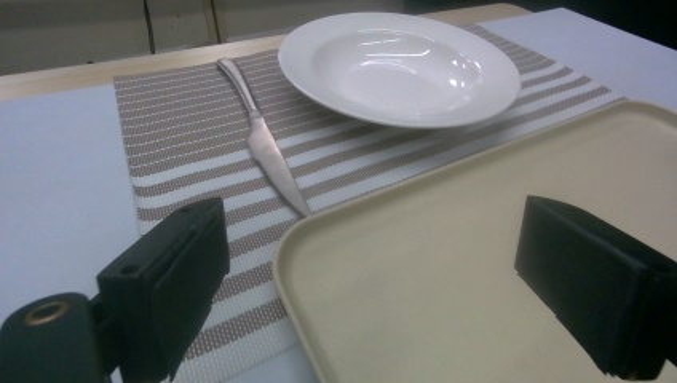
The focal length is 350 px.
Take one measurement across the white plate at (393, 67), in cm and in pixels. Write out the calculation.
Real span ≈ 20.5 cm
Edge pixels: (278, 57), (519, 83)
Span in pixels = √((519 − 278)² + (83 − 57)²) = 242 px
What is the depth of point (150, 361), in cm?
6.3
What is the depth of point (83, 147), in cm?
25.2
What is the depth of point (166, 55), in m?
0.406
